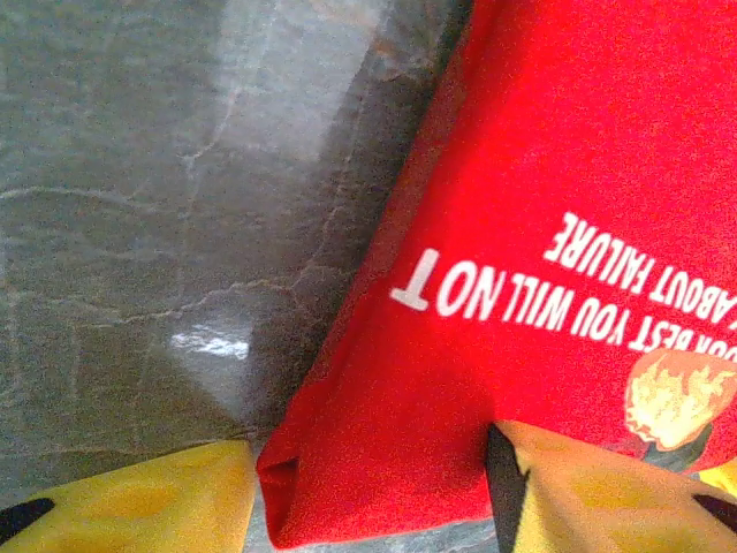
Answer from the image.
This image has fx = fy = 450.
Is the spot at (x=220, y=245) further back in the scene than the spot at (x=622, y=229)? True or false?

False

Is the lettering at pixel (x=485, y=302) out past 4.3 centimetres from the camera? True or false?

True

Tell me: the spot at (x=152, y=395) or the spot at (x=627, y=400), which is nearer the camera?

The spot at (x=152, y=395)

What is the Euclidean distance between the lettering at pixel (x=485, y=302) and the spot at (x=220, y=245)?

About 4.7 centimetres

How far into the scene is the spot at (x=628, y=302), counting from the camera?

About 10.5 centimetres

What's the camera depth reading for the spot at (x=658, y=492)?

About 6.3 centimetres

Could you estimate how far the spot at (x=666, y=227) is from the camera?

About 9.9 centimetres

